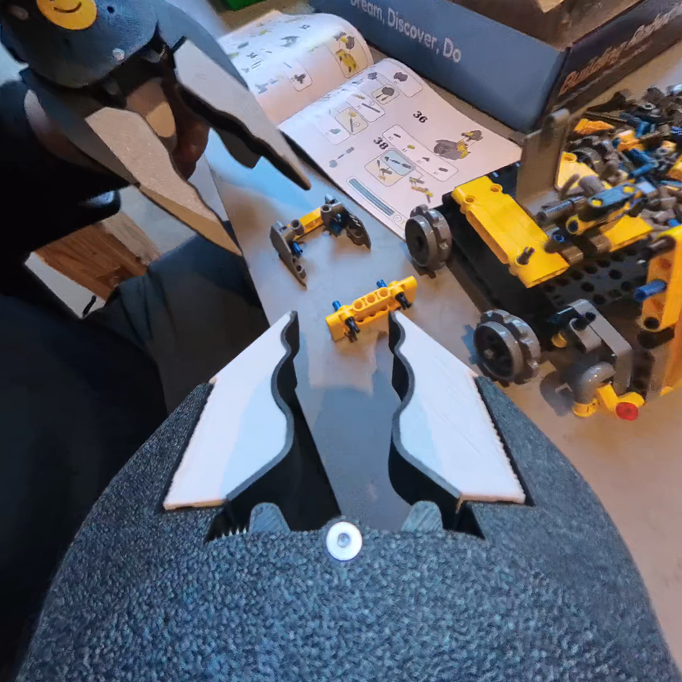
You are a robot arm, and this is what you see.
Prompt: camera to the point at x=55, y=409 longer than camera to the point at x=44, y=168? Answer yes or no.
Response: no

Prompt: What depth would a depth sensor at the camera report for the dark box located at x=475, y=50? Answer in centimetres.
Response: The dark box located at x=475, y=50 sits about 23.4 cm away.

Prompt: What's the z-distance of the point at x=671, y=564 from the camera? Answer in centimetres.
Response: Approximately 12.7 cm.

